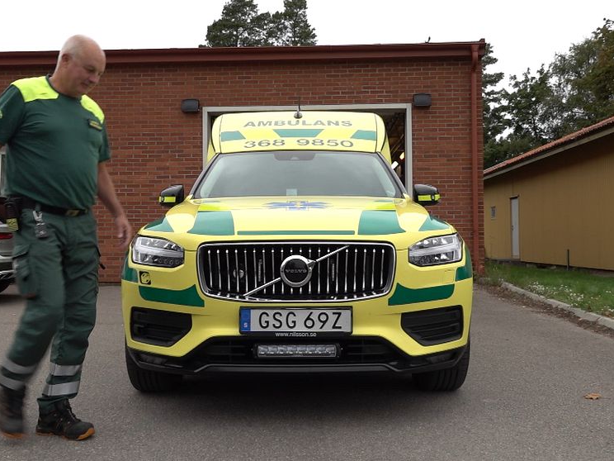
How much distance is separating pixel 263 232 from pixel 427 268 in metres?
0.89

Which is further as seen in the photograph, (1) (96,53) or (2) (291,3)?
(2) (291,3)

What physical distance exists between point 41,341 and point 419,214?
2261 millimetres

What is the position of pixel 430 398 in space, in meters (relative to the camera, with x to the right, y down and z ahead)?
(0.75, 1.03, 4.26)

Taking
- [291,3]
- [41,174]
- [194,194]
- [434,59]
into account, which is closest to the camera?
[41,174]

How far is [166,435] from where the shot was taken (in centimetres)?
351

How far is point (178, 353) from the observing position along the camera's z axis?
11.8 ft

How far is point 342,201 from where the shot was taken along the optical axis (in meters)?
4.53

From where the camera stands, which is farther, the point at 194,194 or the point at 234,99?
the point at 234,99

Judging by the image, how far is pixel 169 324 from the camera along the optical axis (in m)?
3.65

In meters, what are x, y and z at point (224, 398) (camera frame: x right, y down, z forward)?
(-0.51, 1.03, 4.27)

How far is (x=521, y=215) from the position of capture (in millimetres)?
22575

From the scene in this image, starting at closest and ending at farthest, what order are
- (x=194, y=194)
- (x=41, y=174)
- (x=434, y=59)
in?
1. (x=41, y=174)
2. (x=194, y=194)
3. (x=434, y=59)

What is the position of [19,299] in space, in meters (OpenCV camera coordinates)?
(-4.07, 0.97, 9.80)

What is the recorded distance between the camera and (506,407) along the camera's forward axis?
409 cm

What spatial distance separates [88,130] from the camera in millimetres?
3541

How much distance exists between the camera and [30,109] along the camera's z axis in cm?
334

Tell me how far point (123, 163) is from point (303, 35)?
41.2 m

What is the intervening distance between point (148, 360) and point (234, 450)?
30.4 inches

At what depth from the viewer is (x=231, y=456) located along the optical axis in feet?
10.5

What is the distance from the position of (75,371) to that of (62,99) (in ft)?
4.48

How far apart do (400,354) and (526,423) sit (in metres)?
0.82
